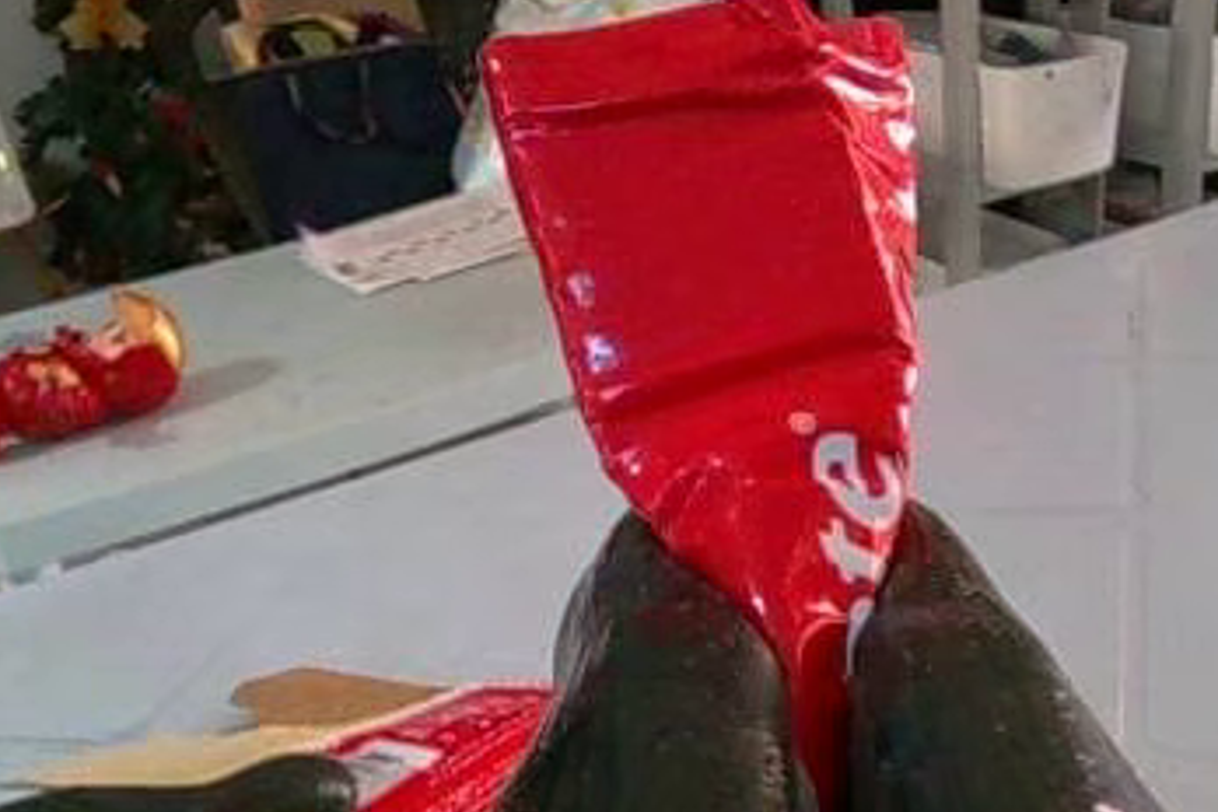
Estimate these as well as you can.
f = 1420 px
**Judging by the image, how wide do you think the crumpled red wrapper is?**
Roughly 0.021 m

